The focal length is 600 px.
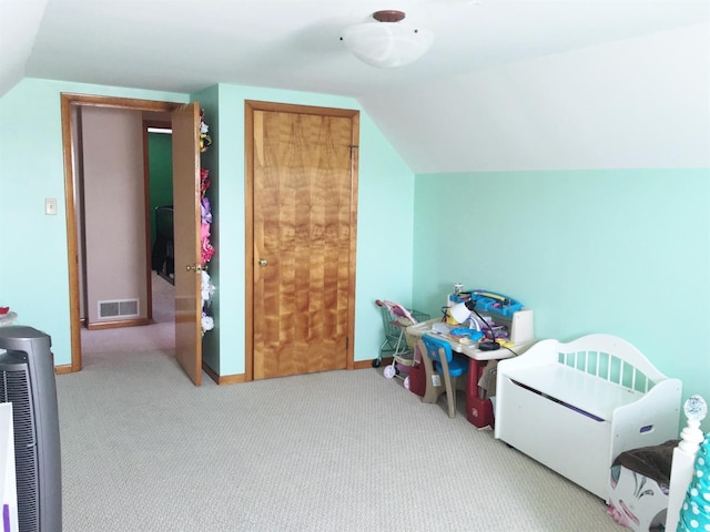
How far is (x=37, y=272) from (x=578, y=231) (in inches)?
139

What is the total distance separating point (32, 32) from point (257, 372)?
2.54 m

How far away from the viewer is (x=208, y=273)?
423 centimetres

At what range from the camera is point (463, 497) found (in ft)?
8.91

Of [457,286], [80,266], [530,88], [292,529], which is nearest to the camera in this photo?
[292,529]

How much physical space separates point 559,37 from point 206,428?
2.68 metres

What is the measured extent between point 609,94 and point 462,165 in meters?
1.43

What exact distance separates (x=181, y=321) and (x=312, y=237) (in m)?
1.14

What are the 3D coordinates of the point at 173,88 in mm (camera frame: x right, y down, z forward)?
(-1246, -1223, 4145)

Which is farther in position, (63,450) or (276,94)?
(276,94)

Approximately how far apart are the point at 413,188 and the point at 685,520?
318 cm

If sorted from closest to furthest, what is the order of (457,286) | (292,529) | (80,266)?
(292,529)
(457,286)
(80,266)

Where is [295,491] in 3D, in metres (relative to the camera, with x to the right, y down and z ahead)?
(-0.27, 1.03, 2.75)

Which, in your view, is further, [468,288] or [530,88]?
[468,288]

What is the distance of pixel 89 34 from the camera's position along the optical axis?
8.98 feet

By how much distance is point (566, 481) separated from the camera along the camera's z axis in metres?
2.86

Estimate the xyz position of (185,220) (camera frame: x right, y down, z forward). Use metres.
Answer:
(-1.16, -0.32, 4.14)

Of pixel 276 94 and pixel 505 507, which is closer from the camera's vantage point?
pixel 505 507

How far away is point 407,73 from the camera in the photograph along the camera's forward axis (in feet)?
11.0

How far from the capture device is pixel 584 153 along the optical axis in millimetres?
3125

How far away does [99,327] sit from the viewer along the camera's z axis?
5727mm

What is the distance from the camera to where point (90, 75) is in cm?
379

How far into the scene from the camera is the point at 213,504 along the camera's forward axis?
262cm
